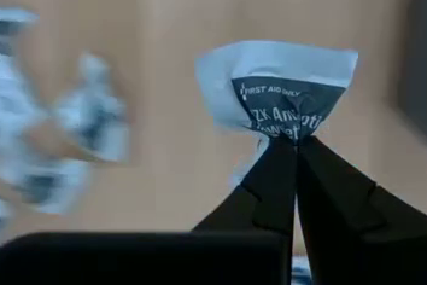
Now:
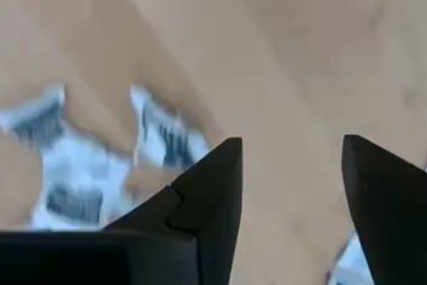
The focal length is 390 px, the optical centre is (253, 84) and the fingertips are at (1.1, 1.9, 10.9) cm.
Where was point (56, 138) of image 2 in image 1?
out of view
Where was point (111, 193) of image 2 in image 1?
[5, 133]
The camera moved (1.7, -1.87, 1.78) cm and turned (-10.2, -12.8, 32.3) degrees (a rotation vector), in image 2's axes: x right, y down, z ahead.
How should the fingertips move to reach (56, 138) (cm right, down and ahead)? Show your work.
Match in image 1: out of view, so can't triangulate
Estimated depth ≈ 21.0 cm
Right of the camera = (x - centre x) × depth / focal length = (56 - 253) × 21.0 / 390 = -10.6 cm
Down from the camera = (y - centre y) × depth / focal length = (138 - 84) × 21.0 / 390 = 2.9 cm
From the fingertips = (right, down, depth) - fingertips = (-10.6, 2.9, 21.0) - (1.1, 1.9, 10.9) = (-11.7, 1.0, 10.1) cm
Would the fingertips close on that exact spot? no
